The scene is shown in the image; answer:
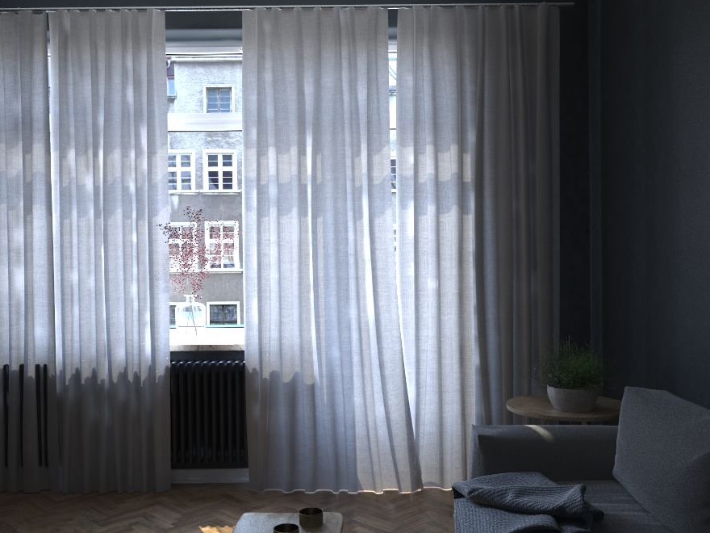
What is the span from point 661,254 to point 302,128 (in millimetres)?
2040

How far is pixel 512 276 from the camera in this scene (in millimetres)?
4073

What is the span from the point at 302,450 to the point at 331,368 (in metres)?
0.50

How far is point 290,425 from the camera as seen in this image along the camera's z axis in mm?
4106

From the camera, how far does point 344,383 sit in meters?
4.07

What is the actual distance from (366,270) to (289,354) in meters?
0.66

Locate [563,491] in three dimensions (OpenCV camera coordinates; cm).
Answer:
(74, 80, 252)

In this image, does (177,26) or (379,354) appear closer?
(379,354)

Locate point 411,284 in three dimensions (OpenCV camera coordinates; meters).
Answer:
(0.32, 0.10, 4.12)

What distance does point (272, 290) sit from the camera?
415cm

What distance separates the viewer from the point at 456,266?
413 centimetres

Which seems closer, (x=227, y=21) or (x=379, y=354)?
(x=379, y=354)

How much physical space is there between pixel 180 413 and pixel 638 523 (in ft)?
8.78

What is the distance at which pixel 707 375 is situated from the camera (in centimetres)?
280

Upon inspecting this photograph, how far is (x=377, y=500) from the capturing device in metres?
3.94

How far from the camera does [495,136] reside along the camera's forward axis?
412 centimetres

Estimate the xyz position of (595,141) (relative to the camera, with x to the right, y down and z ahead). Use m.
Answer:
(1.41, -0.73, 4.19)

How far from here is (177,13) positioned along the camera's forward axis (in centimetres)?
433

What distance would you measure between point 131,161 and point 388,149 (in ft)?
4.86

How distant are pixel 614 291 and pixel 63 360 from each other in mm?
3120
